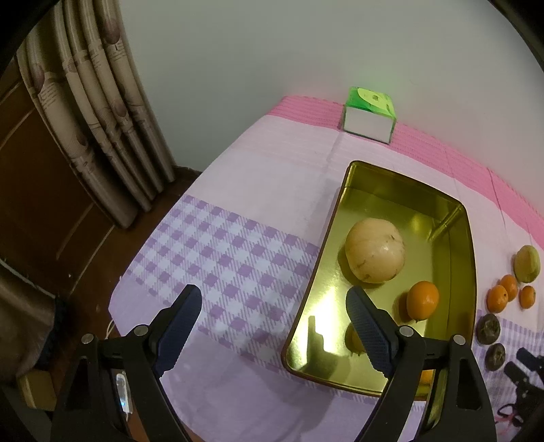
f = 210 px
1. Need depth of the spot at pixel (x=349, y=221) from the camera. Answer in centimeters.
Maybe 24.3 cm.
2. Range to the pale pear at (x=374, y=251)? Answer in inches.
The camera is 6.7 in from the pale pear at (x=374, y=251).
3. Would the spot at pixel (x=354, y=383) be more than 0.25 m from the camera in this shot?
No.
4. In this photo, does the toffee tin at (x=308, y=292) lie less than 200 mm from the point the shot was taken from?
Yes.
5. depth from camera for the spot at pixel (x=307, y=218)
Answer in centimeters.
24.9 cm, roughly.
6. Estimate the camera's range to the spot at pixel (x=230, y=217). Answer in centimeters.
It's roughly 25.5 cm from the lens.
